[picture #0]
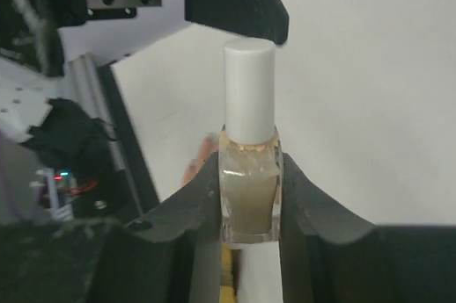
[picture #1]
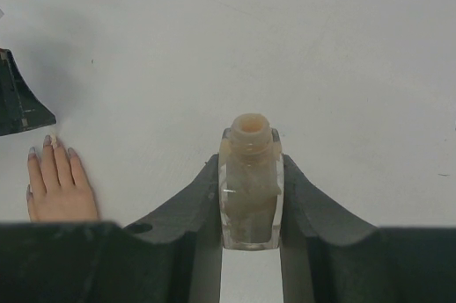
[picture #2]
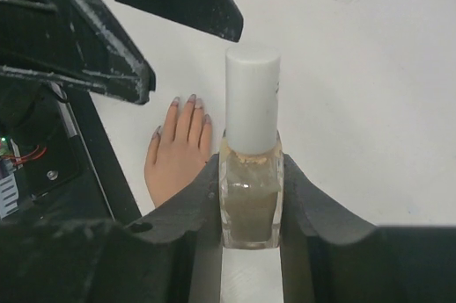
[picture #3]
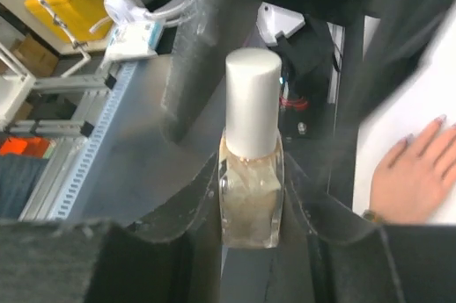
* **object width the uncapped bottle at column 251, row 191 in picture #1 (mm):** 21
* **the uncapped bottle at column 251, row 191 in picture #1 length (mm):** 46
